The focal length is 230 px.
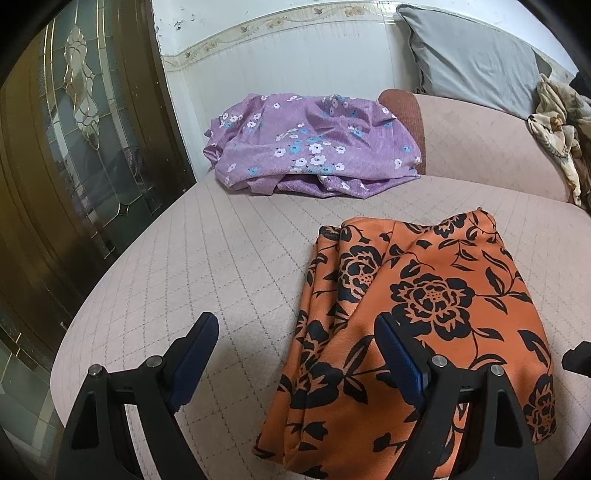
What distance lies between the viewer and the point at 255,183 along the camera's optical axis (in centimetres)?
41.5

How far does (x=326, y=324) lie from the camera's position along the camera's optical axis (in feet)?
0.55

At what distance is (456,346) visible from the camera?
4.63 inches

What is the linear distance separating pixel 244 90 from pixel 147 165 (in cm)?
49.9

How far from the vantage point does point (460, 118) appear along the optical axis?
39.5 cm

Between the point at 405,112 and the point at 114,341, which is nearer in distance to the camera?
the point at 114,341

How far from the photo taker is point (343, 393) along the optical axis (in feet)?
0.38

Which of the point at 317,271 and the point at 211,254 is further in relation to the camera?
the point at 211,254

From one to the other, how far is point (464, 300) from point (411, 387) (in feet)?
0.40

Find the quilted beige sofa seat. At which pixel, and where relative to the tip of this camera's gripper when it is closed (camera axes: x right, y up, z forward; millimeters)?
(222, 266), offset (-97, 18, 163)

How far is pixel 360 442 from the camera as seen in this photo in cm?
8.6

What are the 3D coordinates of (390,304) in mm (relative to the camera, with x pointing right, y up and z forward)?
(70, -37, 152)

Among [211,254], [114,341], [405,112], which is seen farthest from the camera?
[405,112]

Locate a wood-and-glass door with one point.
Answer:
(74, 148)

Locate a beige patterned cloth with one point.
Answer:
(558, 126)

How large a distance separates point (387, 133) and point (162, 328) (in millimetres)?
585

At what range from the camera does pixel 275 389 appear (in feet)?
0.52

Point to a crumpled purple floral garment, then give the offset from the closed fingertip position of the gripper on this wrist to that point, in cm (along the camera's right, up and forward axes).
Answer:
(314, 148), offset (3.7, 22.9, 25.5)

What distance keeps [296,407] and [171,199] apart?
0.99 m

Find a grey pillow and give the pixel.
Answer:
(469,59)

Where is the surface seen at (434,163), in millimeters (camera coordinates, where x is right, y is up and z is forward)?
(354, 229, 461)

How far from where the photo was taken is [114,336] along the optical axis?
20.8 cm
